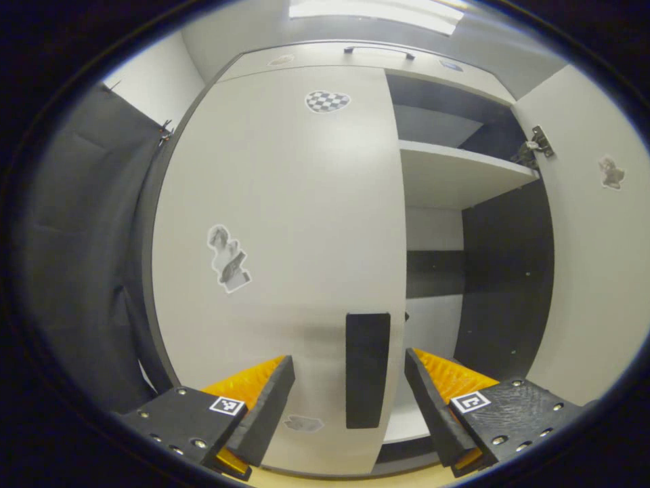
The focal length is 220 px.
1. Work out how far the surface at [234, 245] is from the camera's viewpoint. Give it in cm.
Around 17.0 cm.
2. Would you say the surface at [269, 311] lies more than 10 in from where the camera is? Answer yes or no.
No.
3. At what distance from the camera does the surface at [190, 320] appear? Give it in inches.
Around 6.5 in.
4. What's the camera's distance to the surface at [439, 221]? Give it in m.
Around 0.437 m.
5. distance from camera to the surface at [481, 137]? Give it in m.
Around 0.316 m.
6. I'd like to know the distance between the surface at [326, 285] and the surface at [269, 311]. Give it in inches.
Around 2.1 in.
